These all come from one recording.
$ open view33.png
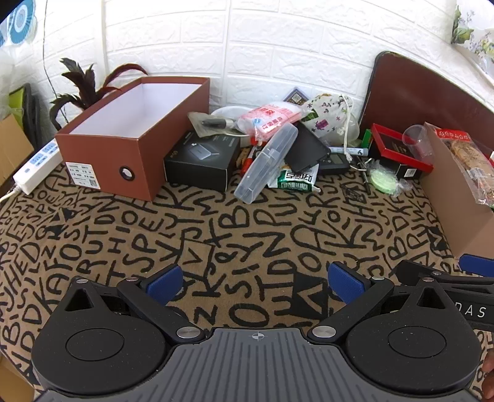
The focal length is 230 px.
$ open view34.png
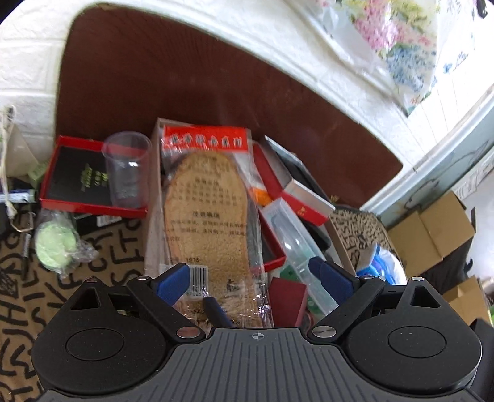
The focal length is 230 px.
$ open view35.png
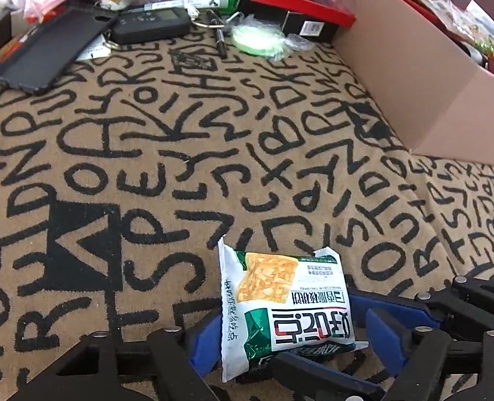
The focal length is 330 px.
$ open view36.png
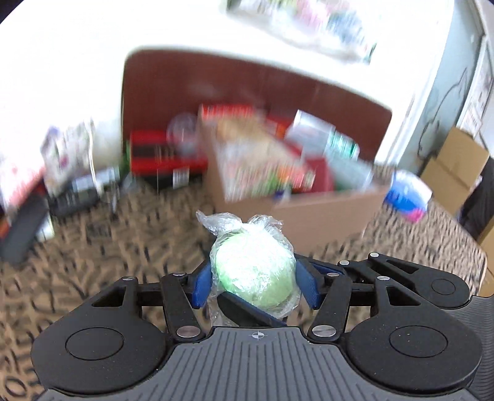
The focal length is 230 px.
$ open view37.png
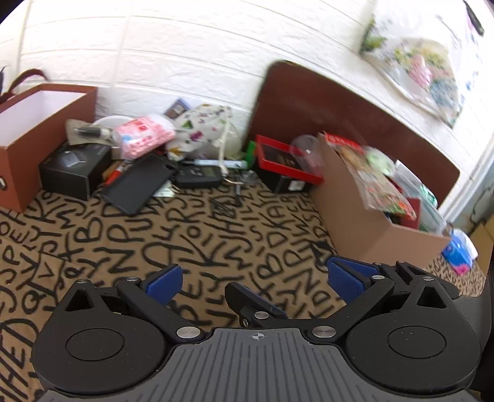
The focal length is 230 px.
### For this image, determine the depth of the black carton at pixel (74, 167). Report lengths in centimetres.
25.1 centimetres

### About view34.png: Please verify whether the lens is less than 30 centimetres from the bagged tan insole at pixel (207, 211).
yes

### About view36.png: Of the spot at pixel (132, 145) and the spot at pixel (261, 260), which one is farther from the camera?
the spot at pixel (132, 145)

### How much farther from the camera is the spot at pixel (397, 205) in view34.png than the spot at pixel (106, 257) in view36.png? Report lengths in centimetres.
79.5 centimetres

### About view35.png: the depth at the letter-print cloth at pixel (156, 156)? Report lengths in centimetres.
21.2 centimetres

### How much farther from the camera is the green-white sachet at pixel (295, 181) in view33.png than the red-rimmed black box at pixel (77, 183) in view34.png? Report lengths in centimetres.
12.9 centimetres

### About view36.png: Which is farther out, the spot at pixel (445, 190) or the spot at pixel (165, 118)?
the spot at pixel (445, 190)

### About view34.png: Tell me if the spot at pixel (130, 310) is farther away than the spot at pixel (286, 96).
no

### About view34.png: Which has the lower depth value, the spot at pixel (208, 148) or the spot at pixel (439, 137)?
the spot at pixel (208, 148)

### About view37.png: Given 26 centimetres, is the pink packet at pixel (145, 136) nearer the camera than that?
no

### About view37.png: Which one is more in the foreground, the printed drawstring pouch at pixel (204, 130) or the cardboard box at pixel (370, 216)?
the cardboard box

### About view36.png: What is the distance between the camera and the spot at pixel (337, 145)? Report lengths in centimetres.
36.1 centimetres

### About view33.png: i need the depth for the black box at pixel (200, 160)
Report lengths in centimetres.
32.2 centimetres

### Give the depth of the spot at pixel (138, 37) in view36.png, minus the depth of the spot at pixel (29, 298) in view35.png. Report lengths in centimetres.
15.8 centimetres

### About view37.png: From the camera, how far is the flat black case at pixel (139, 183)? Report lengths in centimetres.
32.3 centimetres

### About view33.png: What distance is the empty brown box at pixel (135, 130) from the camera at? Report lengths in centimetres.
44.5 centimetres

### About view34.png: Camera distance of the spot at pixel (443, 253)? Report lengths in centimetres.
101.4 centimetres

